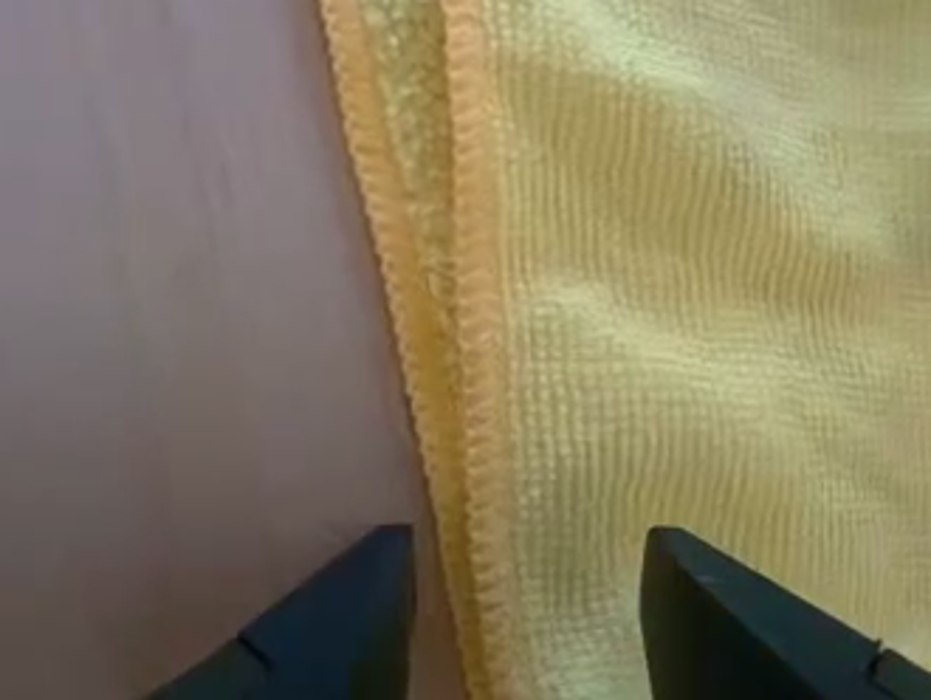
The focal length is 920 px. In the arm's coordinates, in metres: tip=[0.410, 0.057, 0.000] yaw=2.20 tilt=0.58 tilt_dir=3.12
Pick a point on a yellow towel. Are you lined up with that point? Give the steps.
Yellow towel: at (743, 117)
Where the gripper would land: (520, 567)
Gap right in the image ≈ 0.035 m
Gap up in the image ≈ 0.062 m
Image right, in the arm's axes = (cos(yaw), sin(yaw)) = (cos(2.20), sin(2.20)) = (-0.589, 0.808)
Image up, in the arm's axes = (-sin(yaw), cos(yaw)) = (-0.808, -0.589)
Move = gap right × image right + gap up × image up = 0.035 × (-0.589, 0.808) + 0.062 × (-0.808, -0.589) = (-0.071, -0.008) m
Target = tip + move = (0.410, 0.057) + (-0.071, -0.008) = (0.339, 0.049) m
Length of the move = √((-0.071)² + (-0.008)²) = 0.071 m
Lined up (within 0.02 m)? 0.071 ≥ 0.02, so no
